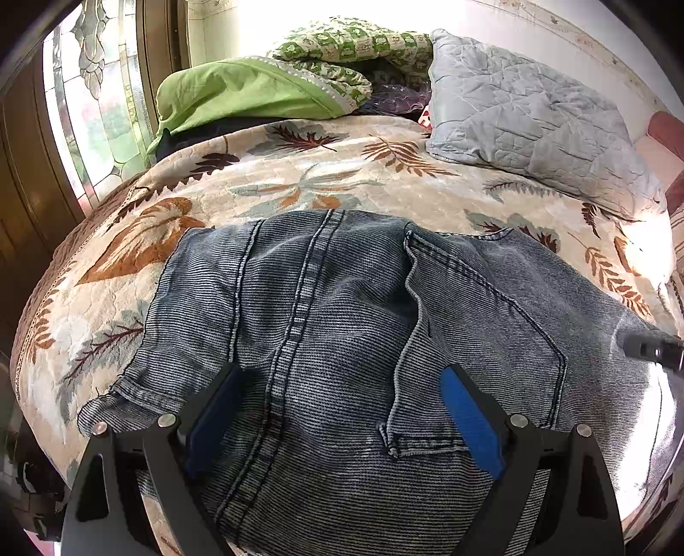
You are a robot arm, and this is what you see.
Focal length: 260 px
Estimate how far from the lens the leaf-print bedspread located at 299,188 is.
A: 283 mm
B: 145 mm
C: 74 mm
A
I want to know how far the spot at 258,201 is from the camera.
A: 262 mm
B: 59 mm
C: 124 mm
A
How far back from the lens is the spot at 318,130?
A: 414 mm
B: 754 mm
A
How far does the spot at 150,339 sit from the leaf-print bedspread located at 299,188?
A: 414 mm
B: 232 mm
B
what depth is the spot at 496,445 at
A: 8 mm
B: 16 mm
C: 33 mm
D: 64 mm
D
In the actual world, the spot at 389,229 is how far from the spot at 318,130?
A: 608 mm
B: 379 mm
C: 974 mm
B
